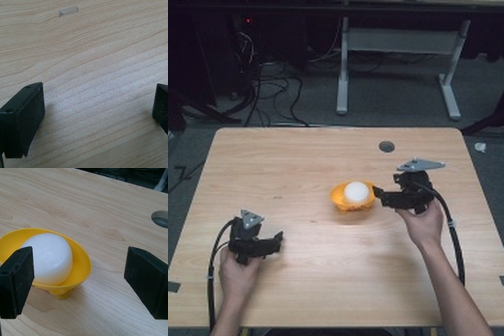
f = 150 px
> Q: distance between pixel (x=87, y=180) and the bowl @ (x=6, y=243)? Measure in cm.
About 27.5 cm.
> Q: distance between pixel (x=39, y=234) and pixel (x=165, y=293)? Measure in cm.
About 15.2 cm.
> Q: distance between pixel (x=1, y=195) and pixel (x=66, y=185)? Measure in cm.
About 15.8 cm.
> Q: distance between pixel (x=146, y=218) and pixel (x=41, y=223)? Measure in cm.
About 20.2 cm.
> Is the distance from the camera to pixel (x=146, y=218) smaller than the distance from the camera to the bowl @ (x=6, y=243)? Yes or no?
No.
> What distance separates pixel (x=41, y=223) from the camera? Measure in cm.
About 28.9 cm.
